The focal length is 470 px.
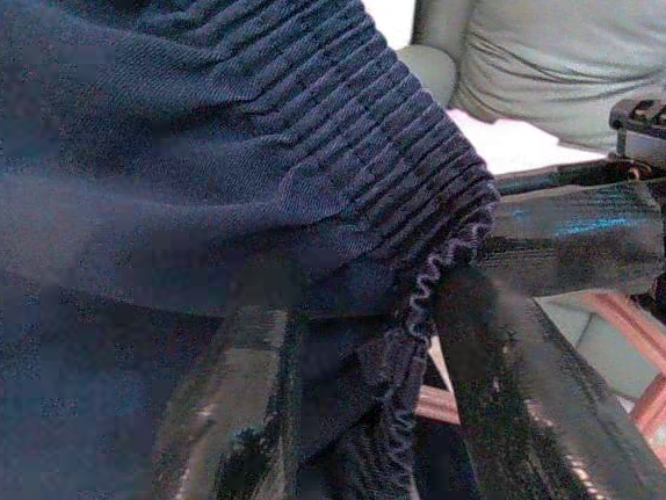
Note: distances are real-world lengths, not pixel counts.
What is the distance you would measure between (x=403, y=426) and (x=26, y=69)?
11.2 centimetres

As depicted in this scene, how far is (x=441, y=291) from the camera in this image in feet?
0.295

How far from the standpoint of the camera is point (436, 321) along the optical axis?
3.61 inches

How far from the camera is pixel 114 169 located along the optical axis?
108 millimetres

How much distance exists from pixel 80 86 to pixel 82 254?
36mm

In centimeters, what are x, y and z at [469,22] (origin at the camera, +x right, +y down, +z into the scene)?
(27.6, -46.2, 93.3)

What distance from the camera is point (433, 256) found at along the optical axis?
0.095 metres

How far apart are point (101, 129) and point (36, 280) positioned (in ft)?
0.126

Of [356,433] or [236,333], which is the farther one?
[356,433]

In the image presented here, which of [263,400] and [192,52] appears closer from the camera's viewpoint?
[263,400]

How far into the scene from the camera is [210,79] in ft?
0.313

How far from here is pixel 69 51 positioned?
3.75 inches

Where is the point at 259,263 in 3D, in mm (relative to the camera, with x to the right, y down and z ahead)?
(-14, 3, 90)

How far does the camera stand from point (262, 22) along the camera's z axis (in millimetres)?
94

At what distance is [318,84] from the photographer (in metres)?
0.097
